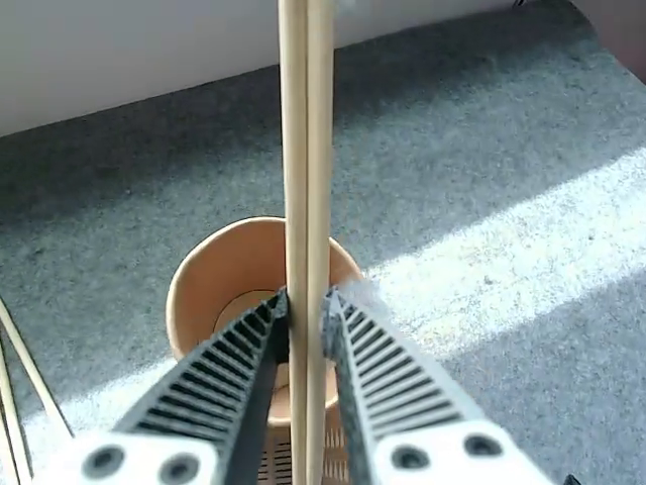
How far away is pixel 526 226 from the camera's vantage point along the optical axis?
0.48 m

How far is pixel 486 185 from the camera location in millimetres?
519

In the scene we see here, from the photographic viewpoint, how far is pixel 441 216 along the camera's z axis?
0.50 metres

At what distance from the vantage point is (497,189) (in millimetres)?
513

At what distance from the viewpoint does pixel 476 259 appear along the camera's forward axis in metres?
0.46
